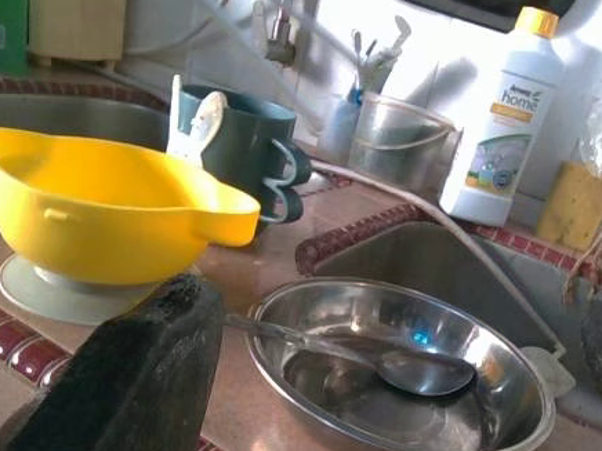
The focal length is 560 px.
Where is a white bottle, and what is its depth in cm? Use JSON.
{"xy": [515, 101], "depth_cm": 58.9}
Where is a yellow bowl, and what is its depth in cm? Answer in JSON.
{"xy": [98, 211], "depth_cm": 23.6}
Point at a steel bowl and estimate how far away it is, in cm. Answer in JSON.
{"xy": [350, 408], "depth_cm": 27.5}
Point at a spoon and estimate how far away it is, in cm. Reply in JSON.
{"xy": [417, 371], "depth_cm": 30.0}
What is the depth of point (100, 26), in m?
0.830
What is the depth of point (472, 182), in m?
0.621
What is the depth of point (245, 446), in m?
0.230
